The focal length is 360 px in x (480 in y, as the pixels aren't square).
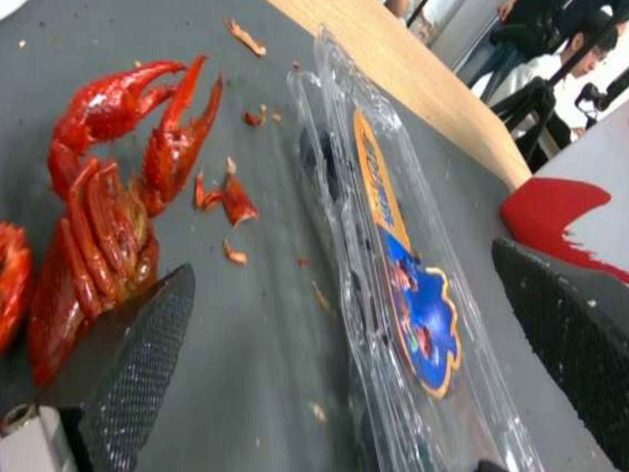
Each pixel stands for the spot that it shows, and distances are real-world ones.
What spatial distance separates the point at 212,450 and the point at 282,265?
0.244ft

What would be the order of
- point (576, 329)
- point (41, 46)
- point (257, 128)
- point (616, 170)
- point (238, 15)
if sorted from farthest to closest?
point (616, 170) > point (238, 15) > point (257, 128) > point (41, 46) > point (576, 329)

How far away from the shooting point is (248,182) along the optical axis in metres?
0.188

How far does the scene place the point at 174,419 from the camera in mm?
115

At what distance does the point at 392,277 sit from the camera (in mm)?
178

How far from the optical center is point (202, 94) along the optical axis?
197 mm

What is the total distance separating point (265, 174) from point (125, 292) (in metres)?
0.108

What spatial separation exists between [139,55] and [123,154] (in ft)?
0.180

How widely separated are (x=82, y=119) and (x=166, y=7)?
0.392 ft

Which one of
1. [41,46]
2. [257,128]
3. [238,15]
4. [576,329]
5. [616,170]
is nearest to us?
[576,329]

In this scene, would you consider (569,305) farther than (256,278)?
No

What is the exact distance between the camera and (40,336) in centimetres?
9.1

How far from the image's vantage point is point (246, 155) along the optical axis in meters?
0.197

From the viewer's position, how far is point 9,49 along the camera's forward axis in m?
0.136

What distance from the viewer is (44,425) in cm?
6.5

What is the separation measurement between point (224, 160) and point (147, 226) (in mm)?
71

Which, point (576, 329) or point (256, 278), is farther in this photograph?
point (256, 278)

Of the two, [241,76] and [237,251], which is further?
[241,76]

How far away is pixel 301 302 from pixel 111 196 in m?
0.093

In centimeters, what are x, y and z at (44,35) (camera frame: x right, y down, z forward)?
(-11.5, -6.4, 14.9)

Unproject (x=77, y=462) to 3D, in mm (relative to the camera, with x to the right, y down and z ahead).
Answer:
(-46, 33, 68)

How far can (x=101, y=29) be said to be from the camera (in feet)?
0.560

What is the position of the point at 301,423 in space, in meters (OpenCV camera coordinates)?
(-0.005, 0.057, 0.145)
